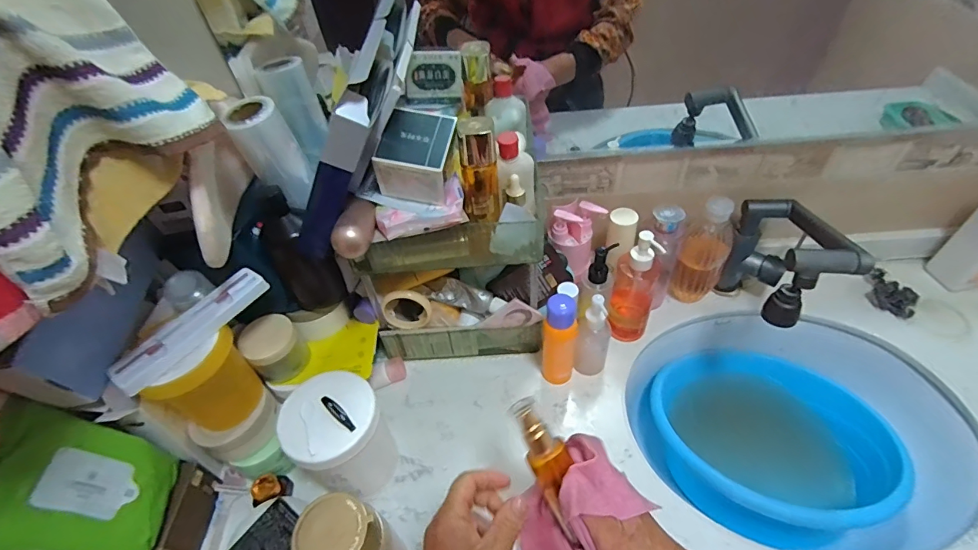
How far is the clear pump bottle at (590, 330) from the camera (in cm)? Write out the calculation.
Endpoints: (599, 293), (587, 375)
Physical size ~ 11.5 cm
Size in the image = sqrt((599 - 587)**2 + (375 - 293)**2) = 83 px
Focal length ~ 450 px
Depth = focal length * physical size / size in the image = 450 * 11.5 / 83 = 62.3 cm
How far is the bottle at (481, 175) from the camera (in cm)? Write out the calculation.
Endpoints: (475, 117), (484, 220)
Physical size ~ 11.9 cm
Size in the image = sqrt((484 - 475)**2 + (220 - 117)**2) = 103 px
Depth = focal length * physical size / size in the image = 450 * 11.9 / 103 = 52.0 cm
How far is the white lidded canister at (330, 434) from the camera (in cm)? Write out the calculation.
Endpoints: (337, 370), (337, 491)
Physical size ~ 14.8 cm
Size in the image = 491 - 370 = 121 px
Depth = focal length * physical size / size in the image = 450 * 14.8 / 121 = 55.0 cm
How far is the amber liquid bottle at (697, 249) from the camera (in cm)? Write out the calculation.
Endpoints: (726, 196), (682, 302)
Physical size ~ 17.7 cm
Size in the image = sqrt((726 - 682)**2 + (302 - 196)**2) = 115 px
Depth = focal length * physical size / size in the image = 450 * 17.7 / 115 = 69.3 cm
